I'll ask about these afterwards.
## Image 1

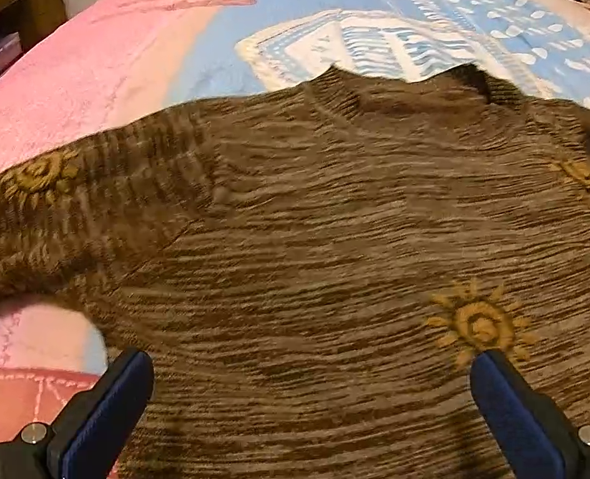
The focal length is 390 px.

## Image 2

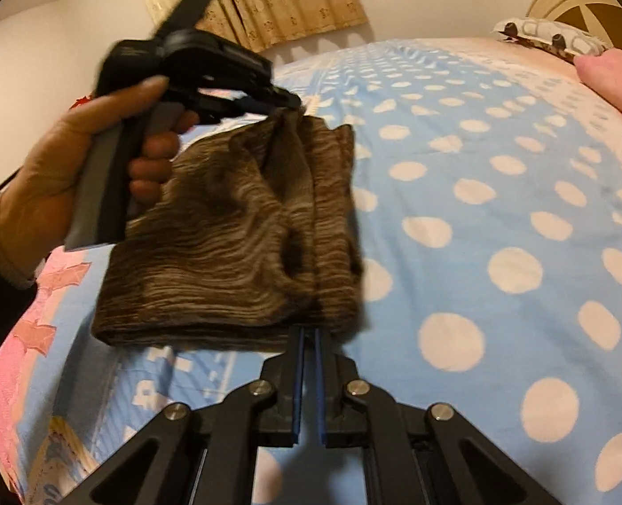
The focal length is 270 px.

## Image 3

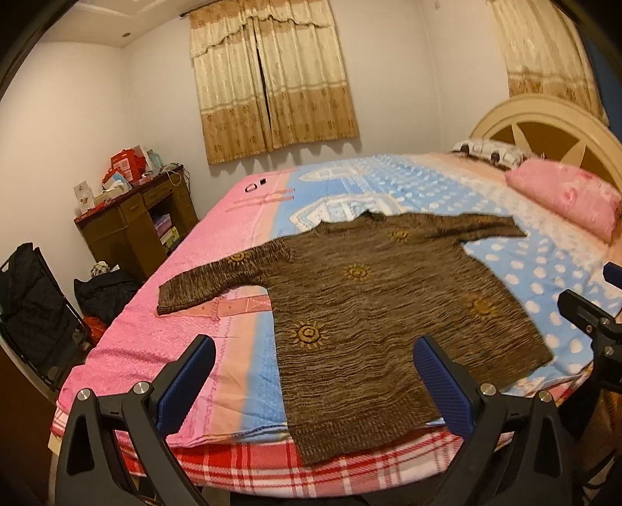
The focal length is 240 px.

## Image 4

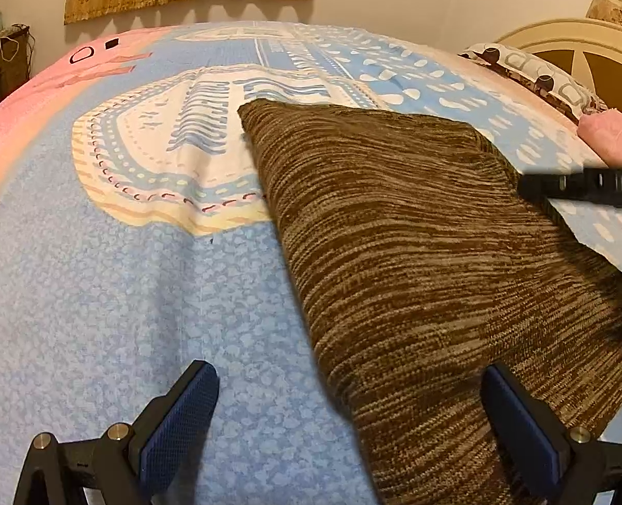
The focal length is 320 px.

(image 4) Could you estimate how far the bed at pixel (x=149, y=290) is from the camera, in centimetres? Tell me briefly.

The bed at pixel (x=149, y=290) sits about 13.0cm away.

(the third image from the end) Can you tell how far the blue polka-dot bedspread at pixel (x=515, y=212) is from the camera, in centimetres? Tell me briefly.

About 14.2cm.

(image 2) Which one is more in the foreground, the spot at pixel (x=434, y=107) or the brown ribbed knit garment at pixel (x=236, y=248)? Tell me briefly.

It's the brown ribbed knit garment at pixel (x=236, y=248).

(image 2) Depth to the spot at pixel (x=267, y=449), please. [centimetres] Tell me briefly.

Roughly 9.8cm.

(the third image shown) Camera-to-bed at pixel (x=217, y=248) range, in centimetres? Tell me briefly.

About 60.2cm from the camera.

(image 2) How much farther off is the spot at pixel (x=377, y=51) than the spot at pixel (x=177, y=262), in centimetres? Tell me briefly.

by 54.8cm

